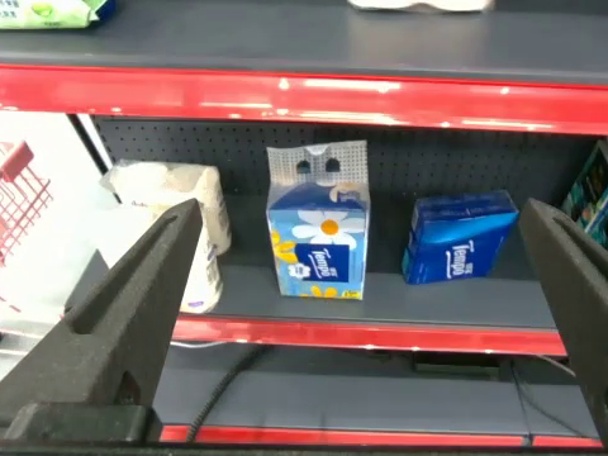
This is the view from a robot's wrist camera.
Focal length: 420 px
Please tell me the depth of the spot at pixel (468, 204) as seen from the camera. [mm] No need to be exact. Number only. 602
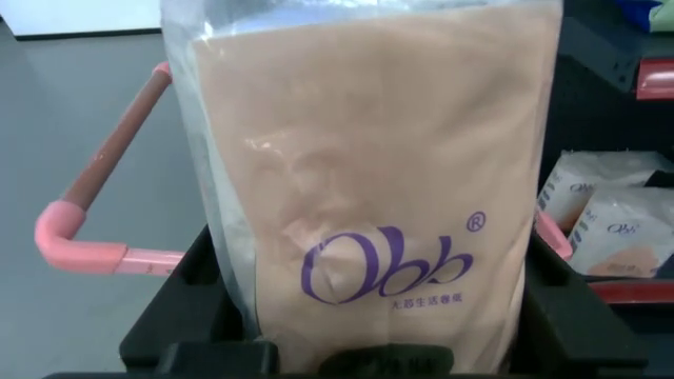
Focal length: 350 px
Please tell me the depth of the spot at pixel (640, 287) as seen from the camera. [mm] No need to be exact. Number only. 622
